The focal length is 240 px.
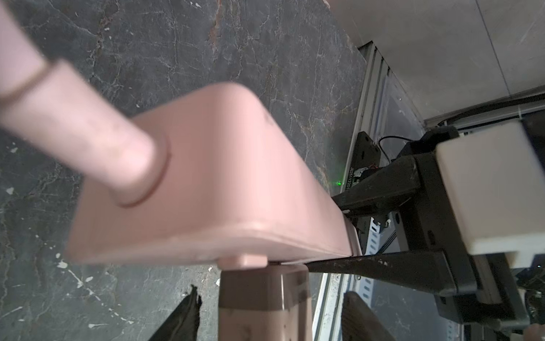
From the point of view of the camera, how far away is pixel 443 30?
474 millimetres

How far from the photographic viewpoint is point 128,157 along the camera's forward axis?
4.0cm

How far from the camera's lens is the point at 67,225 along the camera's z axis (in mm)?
181

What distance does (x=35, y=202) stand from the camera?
0.562 ft

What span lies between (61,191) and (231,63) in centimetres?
20.8

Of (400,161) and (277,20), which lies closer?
(400,161)

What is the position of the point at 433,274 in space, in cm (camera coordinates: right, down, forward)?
(7.9, 4.8, 12.0)

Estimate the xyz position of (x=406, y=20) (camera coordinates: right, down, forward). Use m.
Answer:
(0.259, -0.274, 0.478)

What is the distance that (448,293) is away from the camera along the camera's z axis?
117 millimetres

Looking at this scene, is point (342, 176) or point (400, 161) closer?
point (400, 161)

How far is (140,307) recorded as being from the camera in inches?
8.00

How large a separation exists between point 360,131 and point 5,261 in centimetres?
47.1

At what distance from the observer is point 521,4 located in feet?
1.34

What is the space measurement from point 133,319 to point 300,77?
1.116 ft

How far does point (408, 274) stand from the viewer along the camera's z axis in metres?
0.12

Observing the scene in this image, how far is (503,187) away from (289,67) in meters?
0.33

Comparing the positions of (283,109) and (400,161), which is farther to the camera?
(283,109)

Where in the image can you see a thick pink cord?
(36,88)
